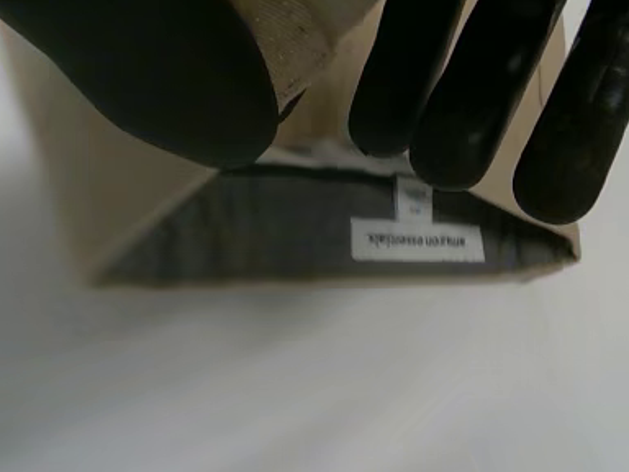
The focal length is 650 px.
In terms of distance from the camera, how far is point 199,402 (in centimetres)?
22.7

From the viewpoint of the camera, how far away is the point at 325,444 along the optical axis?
0.24 meters

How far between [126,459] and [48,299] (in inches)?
2.24

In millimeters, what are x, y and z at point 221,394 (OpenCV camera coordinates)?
(-32, 55, 231)

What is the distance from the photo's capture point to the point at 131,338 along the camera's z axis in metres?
0.22

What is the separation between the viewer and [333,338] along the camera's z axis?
256mm

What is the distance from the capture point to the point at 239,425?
232mm

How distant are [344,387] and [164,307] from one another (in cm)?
7.7

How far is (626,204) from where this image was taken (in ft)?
1.21

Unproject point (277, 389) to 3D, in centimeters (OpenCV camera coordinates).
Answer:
(-1.3, 5.6, 24.1)

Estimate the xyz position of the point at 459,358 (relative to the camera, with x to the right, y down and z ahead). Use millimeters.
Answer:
(64, 54, 283)

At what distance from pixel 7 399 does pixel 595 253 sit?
0.938 ft

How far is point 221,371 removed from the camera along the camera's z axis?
0.23 metres

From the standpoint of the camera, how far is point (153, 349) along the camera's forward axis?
22.4 cm

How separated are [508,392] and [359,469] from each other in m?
0.09

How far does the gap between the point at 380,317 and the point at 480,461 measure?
77 millimetres

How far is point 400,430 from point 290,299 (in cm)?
7.0

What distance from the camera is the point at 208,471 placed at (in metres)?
0.22
